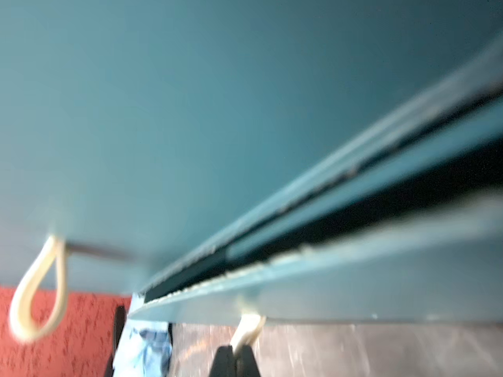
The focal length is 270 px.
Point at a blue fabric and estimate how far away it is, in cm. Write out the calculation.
Pixel: (144, 350)
Opposite edges: (113, 359), (167, 369)
Size in pixels = √((167 − 113)² + (369 − 359)²) = 55 px
True size ≈ 6.3 cm
Distance from the camera = focal length × true size / size in pixels = 270 × 6.3 / 55 = 30.9 cm
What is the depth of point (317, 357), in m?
0.127
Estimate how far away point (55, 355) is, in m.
0.540
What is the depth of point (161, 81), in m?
0.033
